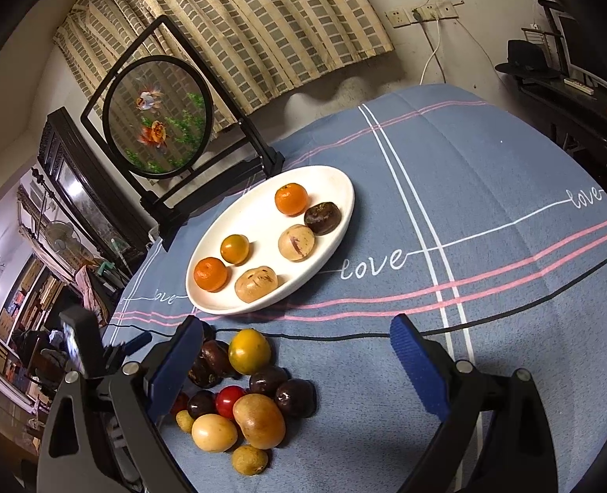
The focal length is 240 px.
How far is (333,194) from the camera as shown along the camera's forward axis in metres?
0.302

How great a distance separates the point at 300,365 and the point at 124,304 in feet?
1.683

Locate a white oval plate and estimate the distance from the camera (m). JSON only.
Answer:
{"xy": [333, 183], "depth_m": 0.308}

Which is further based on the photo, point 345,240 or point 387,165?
point 387,165

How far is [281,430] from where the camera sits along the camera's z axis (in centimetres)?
13.0

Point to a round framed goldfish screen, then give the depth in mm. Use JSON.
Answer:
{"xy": [160, 116], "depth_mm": 393}

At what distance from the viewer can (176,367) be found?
0.252 ft

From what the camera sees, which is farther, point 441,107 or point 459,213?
point 441,107

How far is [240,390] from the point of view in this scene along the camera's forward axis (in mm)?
171

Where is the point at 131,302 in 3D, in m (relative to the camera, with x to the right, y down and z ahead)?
(-0.398, 0.129, 0.444)

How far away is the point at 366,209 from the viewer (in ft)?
0.862

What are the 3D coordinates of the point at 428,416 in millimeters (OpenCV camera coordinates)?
(78, 104, 106)

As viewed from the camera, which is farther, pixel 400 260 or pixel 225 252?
pixel 225 252

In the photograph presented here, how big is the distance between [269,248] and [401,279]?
17.8cm

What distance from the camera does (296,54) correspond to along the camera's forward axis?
708 millimetres

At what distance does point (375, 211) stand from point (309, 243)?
8.0cm

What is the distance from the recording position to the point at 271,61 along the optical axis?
76.7 centimetres

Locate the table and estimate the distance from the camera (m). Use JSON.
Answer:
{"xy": [478, 191], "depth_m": 0.186}

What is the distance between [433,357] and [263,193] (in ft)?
1.203

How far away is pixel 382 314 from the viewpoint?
175 millimetres
